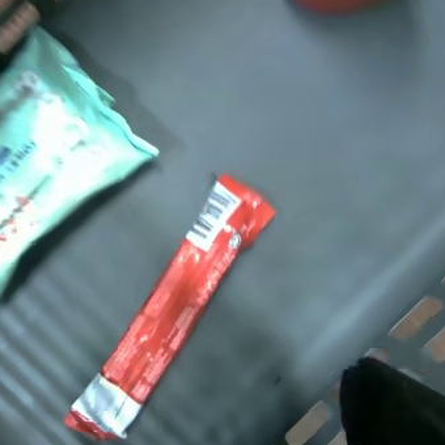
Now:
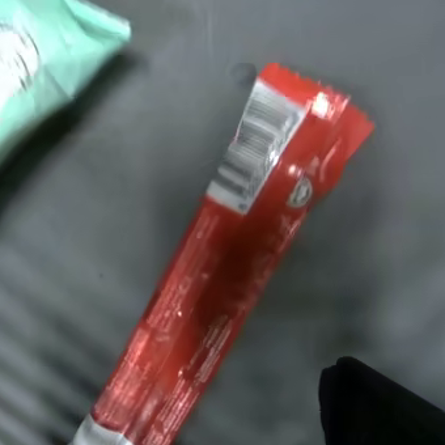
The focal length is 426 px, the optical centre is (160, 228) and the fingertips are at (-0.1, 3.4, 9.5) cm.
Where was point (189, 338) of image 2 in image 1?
[168, 321]
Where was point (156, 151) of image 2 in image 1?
[159, 213]
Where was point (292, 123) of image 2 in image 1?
[233, 205]
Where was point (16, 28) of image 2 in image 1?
[103, 142]
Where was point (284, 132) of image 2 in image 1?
[229, 210]
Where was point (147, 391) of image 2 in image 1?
[138, 356]
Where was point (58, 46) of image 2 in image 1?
[121, 154]
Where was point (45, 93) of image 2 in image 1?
[111, 175]
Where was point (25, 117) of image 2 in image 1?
[98, 185]
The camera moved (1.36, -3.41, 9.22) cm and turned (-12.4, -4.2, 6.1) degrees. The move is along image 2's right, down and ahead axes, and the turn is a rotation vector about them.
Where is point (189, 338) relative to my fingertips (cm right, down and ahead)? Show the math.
Match in image 1: (168, 321)
Lens distortion: small
Corrected for the turn = (168, 321) rotated by (12.4, 4.2, -6.1) degrees = (204, 225)
Parallax in y = 225 - 338 = -113 px
Pixels from centre = 225 - 228 = -3 px
Depth = (focal length * move down - pixels from centre * move ahead) / parallax = (426 * (-3.41) - (-3) * 9.22) / (-113) = (-1452.66 - (-27.66)) / (-113) = -1425 / (-113) = 12.6 cm
Right of the camera = (x - centre x) * depth / focal length = (189 - 160) * 12.6 / 426 = 0.9 cm
Down from the camera = (y - centre y) * depth / focal length = (338 - 228) * 12.6 / 426 = 3.3 cm
Offset = (right, down, depth) - fingertips = (0.9, 3.3, 12.6) - (-0.1, 3.4, 9.5) = (1.0, -0.1, 3.1) cm
Between the fingers? no
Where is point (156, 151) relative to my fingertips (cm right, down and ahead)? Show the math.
Match in image 1: (159, 213)
Lens distortion: small
Corrected for the turn = (159, 213) rotated by (12.4, 4.2, -6.1) degrees = (184, 117)
Parallax in y = 117 - 151 = -34 px
Pixels from centre = 117 - 228 = -111 px
Depth = (focal length * move down - pixels from centre * move ahead) / parallax = (426 * (-3.41) - (-111) * 9.22) / (-34) = (-1452.66 - (-1023.42)) / (-34) = -429.24 / (-34) = 12.6 cm
Right of the camera = (x - centre x) * depth / focal length = (156 - 160) * 12.6 / 426 = -0.1 cm
Down from the camera = (y - centre y) * depth / focal length = (151 - 228) * 12.6 / 426 = -2.3 cm
Offset = (right, down, depth) - fingertips = (-0.1, -2.3, 12.6) - (-0.1, 3.4, 9.5) = (0.0, -5.7, 3.1) cm
Between the fingers? no
